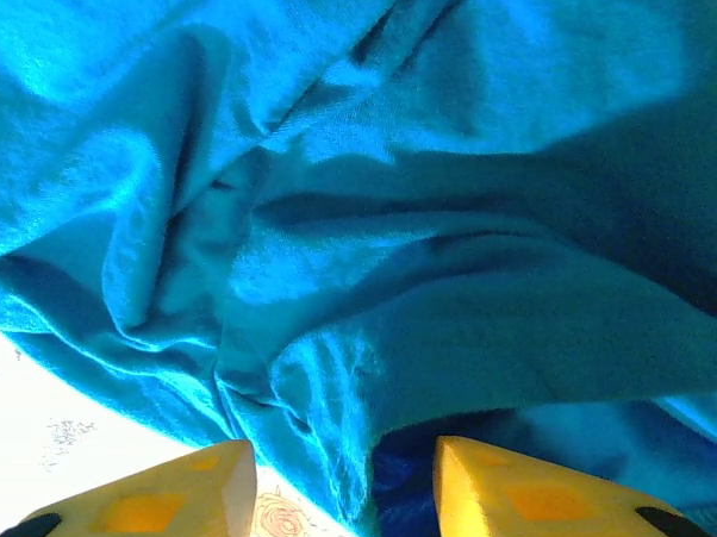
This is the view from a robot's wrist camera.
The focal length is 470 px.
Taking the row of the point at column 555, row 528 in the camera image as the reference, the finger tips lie above it.
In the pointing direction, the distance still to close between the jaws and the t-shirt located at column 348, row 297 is 0.04 m.
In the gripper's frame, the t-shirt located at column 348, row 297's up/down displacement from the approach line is 0.02 m up.
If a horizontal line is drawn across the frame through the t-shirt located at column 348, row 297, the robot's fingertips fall below it.
